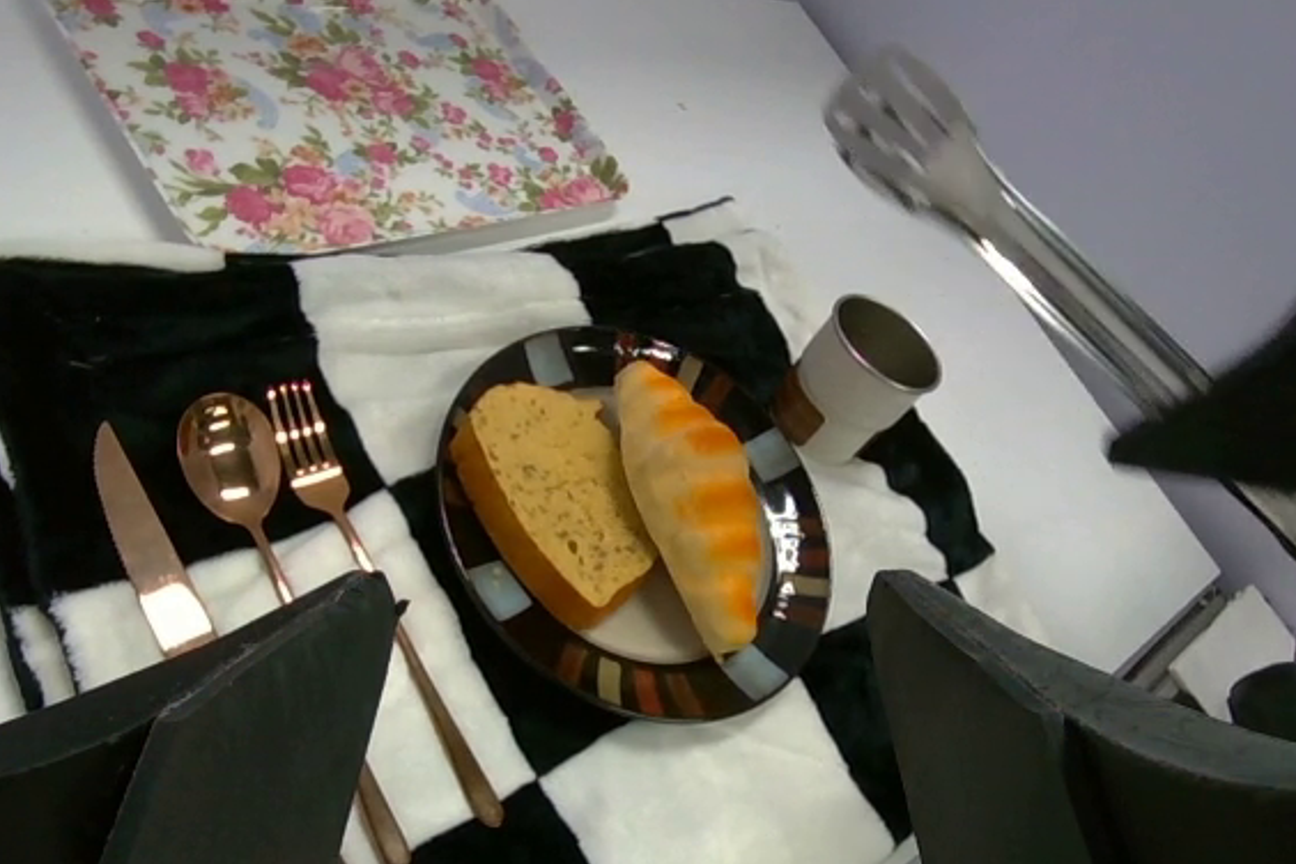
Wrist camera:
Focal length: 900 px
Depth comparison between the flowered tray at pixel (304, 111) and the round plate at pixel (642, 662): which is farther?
flowered tray

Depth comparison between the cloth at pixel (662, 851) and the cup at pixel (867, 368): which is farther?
cup

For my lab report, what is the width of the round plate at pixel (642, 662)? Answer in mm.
219

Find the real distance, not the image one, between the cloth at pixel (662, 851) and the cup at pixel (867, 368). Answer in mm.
278

